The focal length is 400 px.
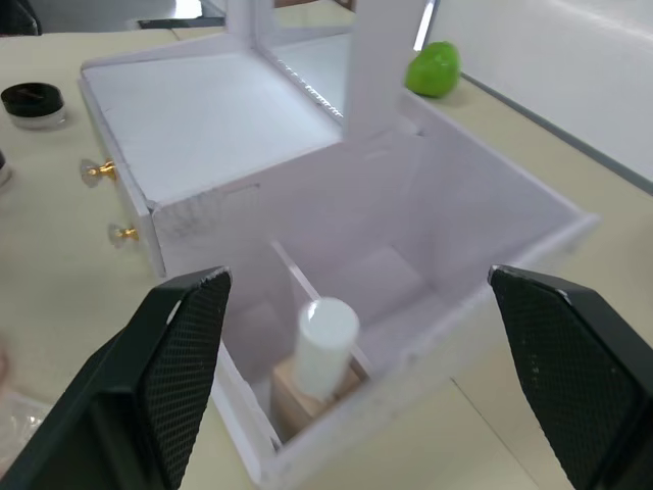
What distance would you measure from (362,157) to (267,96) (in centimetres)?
8.4

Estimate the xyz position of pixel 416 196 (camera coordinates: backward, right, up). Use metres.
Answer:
(-0.298, 0.067, 0.032)

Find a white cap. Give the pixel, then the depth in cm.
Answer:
[324, 346], 15.6 cm

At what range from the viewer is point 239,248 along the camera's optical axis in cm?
23.3

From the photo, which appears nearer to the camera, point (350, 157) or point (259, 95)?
point (350, 157)

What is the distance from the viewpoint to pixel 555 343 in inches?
2.96

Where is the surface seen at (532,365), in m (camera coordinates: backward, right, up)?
(-0.084, 0.043, -0.026)

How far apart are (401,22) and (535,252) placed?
0.418 ft

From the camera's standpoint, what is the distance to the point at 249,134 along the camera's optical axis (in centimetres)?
24.2

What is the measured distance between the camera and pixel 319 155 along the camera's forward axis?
8.90 inches

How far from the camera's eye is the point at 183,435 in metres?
0.070

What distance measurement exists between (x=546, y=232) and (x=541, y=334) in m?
0.168

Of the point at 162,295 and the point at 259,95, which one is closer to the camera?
the point at 162,295

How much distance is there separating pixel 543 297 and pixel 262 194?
16.5cm

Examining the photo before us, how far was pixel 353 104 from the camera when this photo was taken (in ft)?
0.701

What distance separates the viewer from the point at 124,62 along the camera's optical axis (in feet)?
0.939

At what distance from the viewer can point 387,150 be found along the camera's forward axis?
0.255 metres

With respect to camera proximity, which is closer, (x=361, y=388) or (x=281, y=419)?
(x=361, y=388)
